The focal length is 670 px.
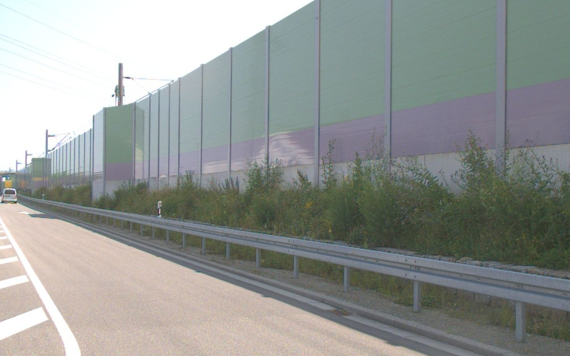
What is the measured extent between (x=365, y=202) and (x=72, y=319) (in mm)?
6457

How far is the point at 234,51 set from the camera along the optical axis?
84.2 ft

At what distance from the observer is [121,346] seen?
6.91m

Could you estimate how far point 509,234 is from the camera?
10.5m

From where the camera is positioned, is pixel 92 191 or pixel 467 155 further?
pixel 92 191

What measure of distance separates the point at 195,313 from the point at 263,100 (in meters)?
14.6

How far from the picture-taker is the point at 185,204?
2747cm

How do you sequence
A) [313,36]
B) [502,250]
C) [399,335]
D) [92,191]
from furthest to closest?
[92,191], [313,36], [502,250], [399,335]

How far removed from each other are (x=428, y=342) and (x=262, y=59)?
16746 millimetres

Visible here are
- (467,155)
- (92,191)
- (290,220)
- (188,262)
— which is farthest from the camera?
(92,191)

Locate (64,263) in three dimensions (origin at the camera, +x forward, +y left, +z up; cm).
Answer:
(1492, 489, -181)

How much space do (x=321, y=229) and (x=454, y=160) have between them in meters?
3.83

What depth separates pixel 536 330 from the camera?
7.80m

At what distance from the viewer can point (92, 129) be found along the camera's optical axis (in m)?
59.0

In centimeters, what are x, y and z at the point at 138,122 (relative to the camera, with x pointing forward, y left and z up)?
(4150, 902, 328)

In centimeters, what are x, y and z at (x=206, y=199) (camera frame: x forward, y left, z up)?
(2624, 308, -81)

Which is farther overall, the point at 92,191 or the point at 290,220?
the point at 92,191

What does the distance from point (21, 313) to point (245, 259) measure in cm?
815

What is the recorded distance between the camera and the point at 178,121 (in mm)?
32929

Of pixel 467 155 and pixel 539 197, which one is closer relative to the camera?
pixel 539 197

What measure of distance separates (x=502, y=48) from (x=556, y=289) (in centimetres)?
636

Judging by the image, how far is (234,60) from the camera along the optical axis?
1011 inches

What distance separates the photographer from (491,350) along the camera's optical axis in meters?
6.91
